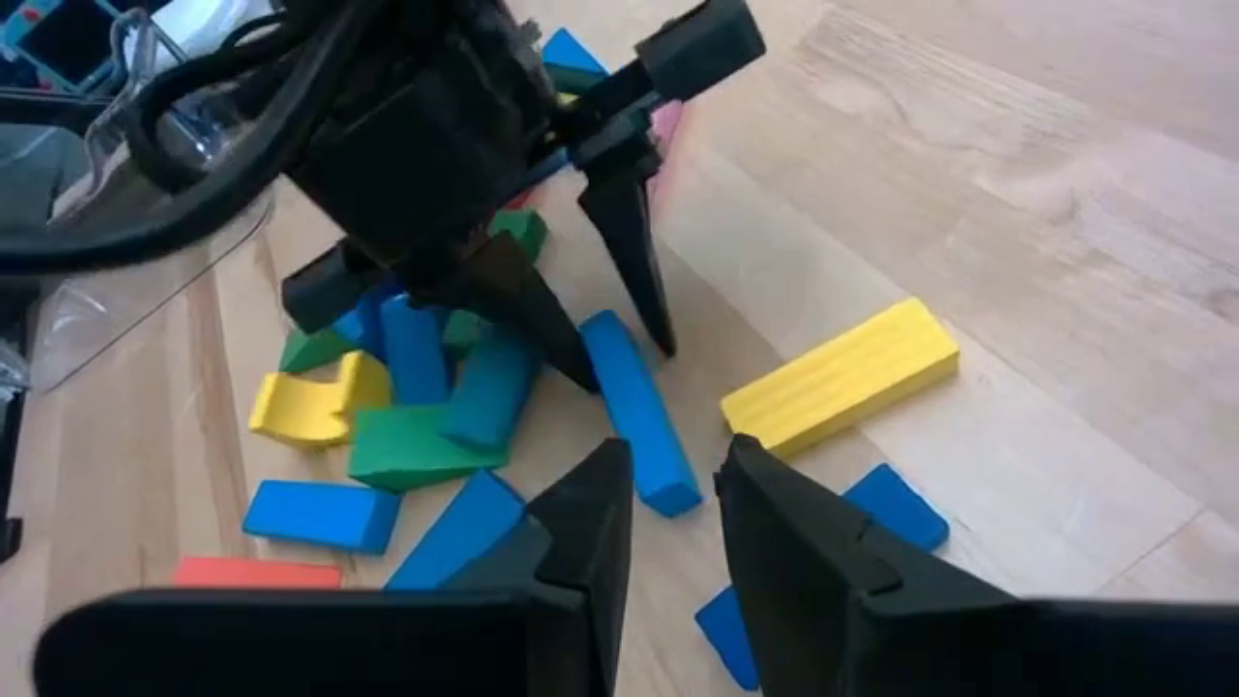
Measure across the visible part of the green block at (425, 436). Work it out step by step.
Physical span ≈ 3.1 cm
Edges: (424, 407), (428, 483)
Span in the image = sqrt((428 - 424)^2 + (483 - 407)^2) = 76 px
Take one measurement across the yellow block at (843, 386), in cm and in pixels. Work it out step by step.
Physical span ≈ 2.6 cm
Edges: (822, 344), (860, 418)
Span in the image = sqrt((860 - 822)^2 + (418 - 344)^2) = 83 px
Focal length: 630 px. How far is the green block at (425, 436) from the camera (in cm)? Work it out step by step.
Distance = focal length * physical span / span in the image = 630 * 3.1 / 76 = 25.7 cm
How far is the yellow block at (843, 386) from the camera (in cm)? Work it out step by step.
Distance = focal length * physical span / span in the image = 630 * 2.6 / 83 = 19.7 cm
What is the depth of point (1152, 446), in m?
0.17
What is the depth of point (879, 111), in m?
0.26
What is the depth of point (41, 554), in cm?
36.0
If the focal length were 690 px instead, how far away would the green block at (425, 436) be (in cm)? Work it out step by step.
Distance = focal length * physical span / span in the image = 690 * 3.1 / 76 = 28.1 cm
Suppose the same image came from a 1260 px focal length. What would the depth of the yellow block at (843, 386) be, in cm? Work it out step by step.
Distance = focal length * physical span / span in the image = 1260 * 2.6 / 83 = 39.5 cm
